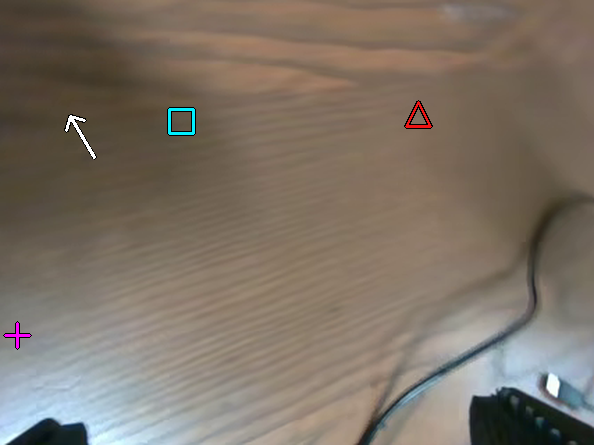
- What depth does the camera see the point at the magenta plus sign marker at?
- Around 16.4 cm.
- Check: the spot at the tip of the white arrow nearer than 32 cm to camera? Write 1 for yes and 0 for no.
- 1
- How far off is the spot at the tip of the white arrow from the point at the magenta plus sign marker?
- Around 8.9 cm.
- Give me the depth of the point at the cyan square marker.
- Around 20.6 cm.
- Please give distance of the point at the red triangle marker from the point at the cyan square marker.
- Around 16.7 cm.
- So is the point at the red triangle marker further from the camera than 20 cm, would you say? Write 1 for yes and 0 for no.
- 1
